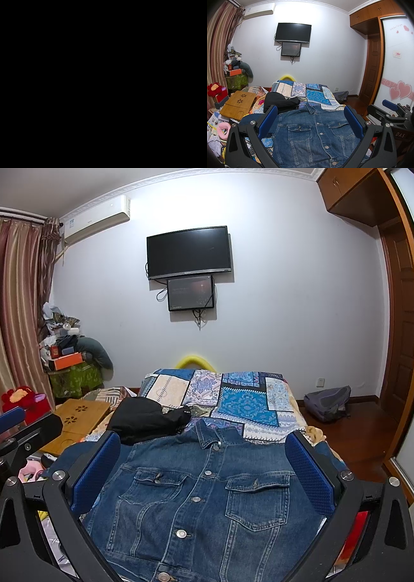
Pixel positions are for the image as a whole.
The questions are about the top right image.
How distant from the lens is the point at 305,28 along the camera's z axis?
137.3cm

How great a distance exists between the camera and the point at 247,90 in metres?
0.930

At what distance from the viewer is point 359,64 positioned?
1.981m

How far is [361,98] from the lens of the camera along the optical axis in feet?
6.845

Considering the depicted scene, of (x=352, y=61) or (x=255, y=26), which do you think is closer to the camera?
(x=255, y=26)

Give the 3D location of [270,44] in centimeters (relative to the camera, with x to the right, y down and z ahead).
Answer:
(-84.2, -82.7, 139.4)

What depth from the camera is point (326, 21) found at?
1.438 meters

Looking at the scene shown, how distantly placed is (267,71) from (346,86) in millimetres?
2069

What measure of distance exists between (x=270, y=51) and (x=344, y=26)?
1.916 m

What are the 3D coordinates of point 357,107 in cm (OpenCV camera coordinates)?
(118.4, 61.7, 167.3)

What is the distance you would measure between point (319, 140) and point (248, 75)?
1.862m

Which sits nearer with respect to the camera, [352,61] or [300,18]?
[300,18]

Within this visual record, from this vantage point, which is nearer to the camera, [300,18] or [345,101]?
[300,18]

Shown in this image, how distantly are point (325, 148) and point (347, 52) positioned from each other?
209.7 cm

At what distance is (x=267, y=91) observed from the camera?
1070mm

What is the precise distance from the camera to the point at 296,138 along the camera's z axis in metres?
0.306

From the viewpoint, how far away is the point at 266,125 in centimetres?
7.5

